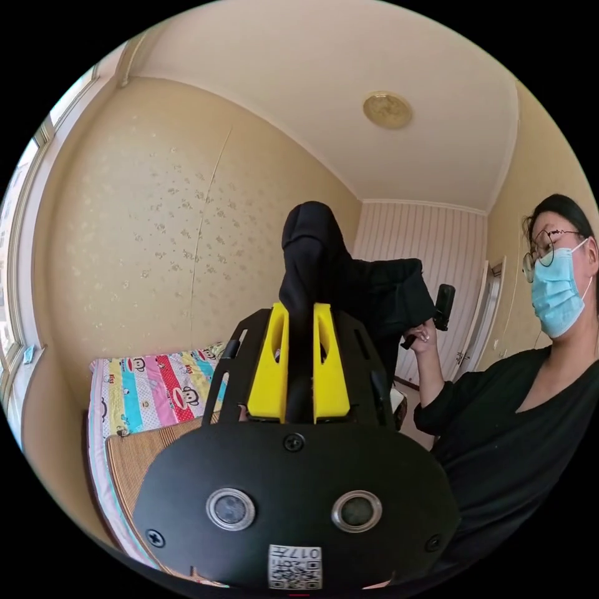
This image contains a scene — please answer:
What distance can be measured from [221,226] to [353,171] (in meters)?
2.01

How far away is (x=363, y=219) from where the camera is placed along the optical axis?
122.88 inches

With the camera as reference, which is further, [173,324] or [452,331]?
[452,331]

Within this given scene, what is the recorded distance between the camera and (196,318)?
1516 mm

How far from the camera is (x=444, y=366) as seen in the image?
2201mm

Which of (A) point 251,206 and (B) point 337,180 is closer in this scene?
(A) point 251,206

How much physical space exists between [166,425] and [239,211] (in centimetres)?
182.2

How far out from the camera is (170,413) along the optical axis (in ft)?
2.65

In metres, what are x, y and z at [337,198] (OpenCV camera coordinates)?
(0.549, -1.673, 2.418)

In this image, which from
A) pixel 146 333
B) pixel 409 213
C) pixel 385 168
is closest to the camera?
pixel 146 333

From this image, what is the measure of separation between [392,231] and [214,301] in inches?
120.00

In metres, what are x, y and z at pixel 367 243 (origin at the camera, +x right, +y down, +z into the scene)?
(1.244, -1.210, 3.145)

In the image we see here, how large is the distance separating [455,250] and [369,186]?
1.74 meters

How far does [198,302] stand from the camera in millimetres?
1496

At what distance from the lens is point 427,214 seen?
2.34m

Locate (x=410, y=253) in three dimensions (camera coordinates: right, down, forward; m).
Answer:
(1.853, -0.905, 2.615)

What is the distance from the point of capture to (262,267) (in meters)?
1.91

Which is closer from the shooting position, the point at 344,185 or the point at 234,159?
the point at 234,159

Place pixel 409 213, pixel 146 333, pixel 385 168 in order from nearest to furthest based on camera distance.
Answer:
1. pixel 146 333
2. pixel 385 168
3. pixel 409 213

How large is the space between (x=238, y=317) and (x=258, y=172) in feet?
5.11

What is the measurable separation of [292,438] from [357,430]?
0.02 meters

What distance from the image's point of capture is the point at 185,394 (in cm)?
102.0

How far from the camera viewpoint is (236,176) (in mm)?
1331
